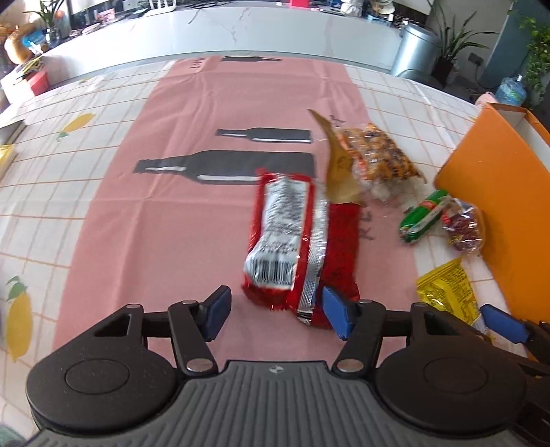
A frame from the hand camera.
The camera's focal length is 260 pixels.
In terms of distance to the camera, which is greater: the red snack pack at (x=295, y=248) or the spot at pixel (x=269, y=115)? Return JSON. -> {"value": "spot at pixel (x=269, y=115)"}
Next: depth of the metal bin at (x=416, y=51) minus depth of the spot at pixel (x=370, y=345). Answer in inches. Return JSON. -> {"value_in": 38.4}
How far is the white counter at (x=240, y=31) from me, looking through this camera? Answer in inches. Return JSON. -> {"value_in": 45.7}
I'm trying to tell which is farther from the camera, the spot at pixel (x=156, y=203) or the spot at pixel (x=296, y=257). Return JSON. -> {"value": "spot at pixel (x=156, y=203)"}
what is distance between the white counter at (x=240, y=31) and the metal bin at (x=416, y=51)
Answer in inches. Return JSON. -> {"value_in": 40.8}
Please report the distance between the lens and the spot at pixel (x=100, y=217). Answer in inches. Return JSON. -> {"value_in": 7.3}
